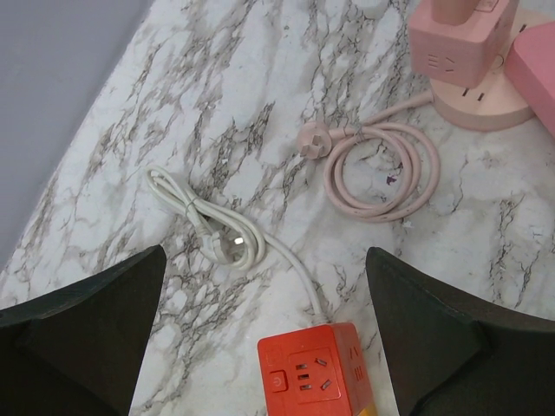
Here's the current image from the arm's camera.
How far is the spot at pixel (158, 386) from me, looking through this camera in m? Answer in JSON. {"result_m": 0.375}
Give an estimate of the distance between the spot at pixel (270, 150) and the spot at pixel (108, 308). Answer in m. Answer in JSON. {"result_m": 0.308}
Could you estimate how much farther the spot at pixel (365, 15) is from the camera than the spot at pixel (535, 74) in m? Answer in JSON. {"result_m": 0.141}
